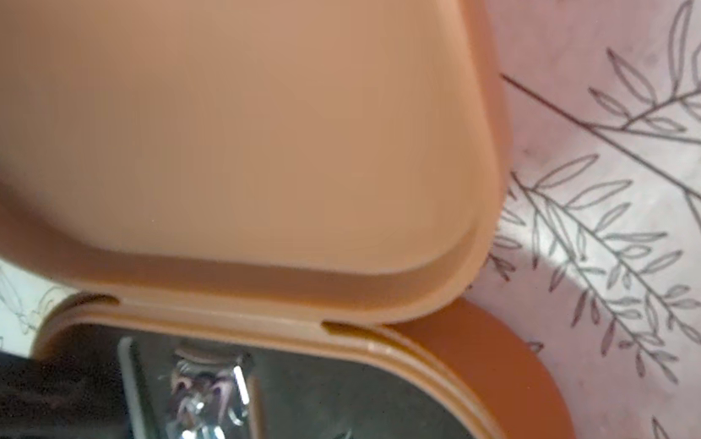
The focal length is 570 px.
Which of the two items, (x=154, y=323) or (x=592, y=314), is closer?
(x=592, y=314)

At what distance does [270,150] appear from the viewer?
87 mm

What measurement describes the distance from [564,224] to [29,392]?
3.67 inches

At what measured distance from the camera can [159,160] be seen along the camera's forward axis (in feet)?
0.31

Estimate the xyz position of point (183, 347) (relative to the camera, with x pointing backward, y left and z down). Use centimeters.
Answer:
(-11.1, 2.7, 2.1)

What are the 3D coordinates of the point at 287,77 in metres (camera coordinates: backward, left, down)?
(-0.081, 0.007, -0.018)

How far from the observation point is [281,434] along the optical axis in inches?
4.11

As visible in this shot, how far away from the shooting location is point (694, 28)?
2.57 inches

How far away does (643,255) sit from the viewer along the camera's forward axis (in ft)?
0.25

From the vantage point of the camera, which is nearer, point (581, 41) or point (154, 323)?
point (581, 41)

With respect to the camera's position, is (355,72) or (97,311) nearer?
(355,72)

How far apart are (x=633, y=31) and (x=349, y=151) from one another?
0.04 m

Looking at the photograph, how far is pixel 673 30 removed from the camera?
67mm

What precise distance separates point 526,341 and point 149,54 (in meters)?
0.07

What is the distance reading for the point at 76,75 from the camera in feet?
0.30

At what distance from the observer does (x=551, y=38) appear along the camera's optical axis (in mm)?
76

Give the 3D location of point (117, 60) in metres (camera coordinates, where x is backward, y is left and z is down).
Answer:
(-0.087, 0.029, -0.020)

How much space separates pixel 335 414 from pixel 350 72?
0.168ft

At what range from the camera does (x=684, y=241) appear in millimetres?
72

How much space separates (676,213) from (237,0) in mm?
64
